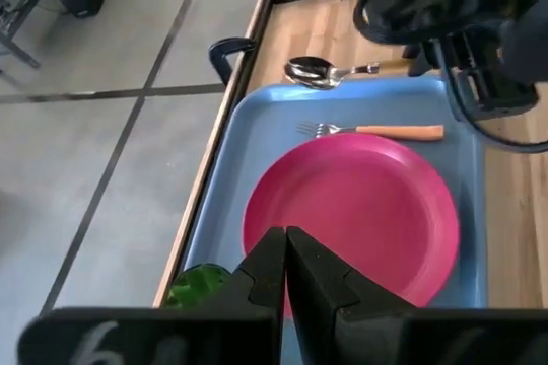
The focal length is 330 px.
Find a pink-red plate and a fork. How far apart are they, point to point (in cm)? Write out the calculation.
Pink-red plate: at (350, 188), depth ~ 43.8 cm
Fork: at (402, 132), depth ~ 44.1 cm
Difference across the image ~ 10.4 cm
Depth difference = 44.1 - 43.8 = 0.3 cm
Total distance = sqrt(difference across the image**2 + depth difference**2) = sqrt(10.4**2 + 0.3**2) = 10.4 cm
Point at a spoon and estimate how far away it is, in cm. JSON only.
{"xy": [310, 70], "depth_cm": 32.9}
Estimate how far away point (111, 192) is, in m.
1.86
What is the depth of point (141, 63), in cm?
241.1
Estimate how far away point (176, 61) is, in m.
2.25
